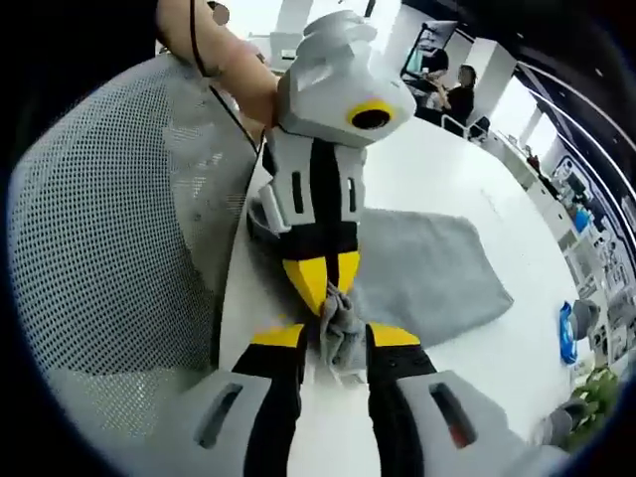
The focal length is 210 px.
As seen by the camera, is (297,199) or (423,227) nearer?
(297,199)

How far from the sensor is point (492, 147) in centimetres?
227.5

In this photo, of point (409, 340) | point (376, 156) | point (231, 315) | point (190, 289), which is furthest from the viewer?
point (376, 156)

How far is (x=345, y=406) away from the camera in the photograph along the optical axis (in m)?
0.13

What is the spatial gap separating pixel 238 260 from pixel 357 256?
0.12 meters

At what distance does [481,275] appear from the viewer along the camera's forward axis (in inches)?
10.31

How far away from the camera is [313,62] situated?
8.5 centimetres

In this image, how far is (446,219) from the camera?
0.31 m

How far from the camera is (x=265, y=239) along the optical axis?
21.3 centimetres

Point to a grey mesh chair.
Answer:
(109,258)

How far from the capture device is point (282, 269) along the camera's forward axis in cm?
20.4

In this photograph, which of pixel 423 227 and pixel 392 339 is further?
pixel 423 227

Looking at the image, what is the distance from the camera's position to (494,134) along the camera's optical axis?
2.21 metres

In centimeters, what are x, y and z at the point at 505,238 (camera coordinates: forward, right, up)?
(36.3, 40.6, -1.8)

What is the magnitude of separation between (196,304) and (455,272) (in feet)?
1.02

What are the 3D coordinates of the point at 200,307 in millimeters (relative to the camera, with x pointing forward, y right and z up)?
(150, -114, -67)

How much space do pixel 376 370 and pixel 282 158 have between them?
0.397 ft

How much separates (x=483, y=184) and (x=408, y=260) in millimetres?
497

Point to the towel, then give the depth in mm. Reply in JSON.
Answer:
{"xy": [427, 268], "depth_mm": 245}
